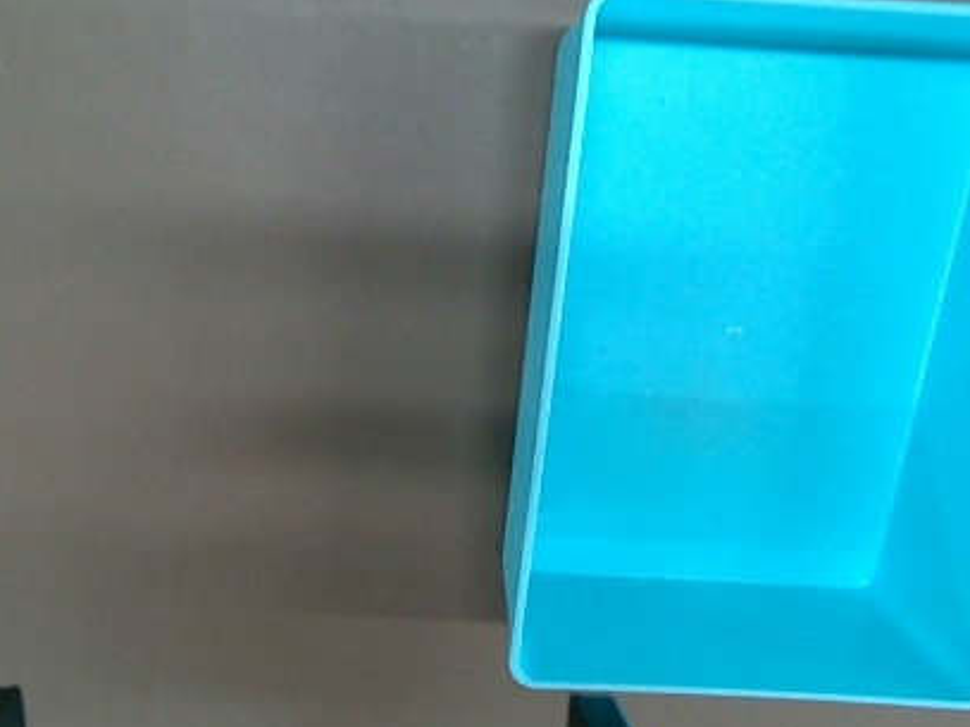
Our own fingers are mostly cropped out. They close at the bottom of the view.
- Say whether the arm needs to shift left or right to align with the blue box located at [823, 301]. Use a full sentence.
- In this image, the blue box located at [823, 301] sits on the gripper's right.
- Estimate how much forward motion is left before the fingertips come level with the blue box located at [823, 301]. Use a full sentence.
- The axial distance from the jaws to the blue box located at [823, 301] is 33.8 cm.
